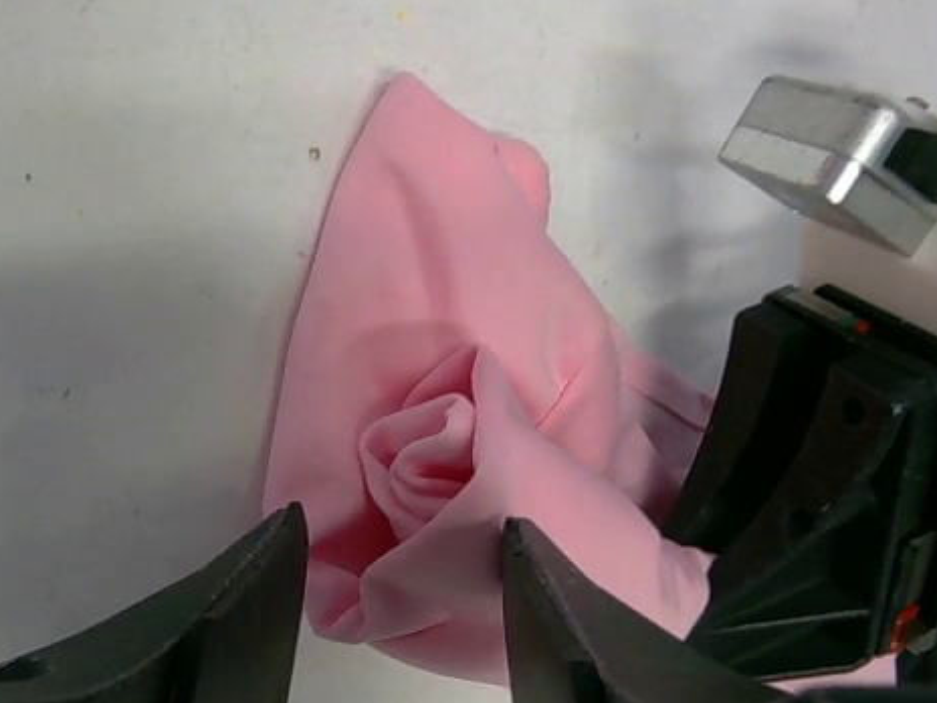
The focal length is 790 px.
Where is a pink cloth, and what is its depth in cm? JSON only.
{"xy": [463, 390], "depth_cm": 18.3}
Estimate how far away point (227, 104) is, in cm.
16.3
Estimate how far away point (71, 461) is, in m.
0.152
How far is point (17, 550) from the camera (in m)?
0.147
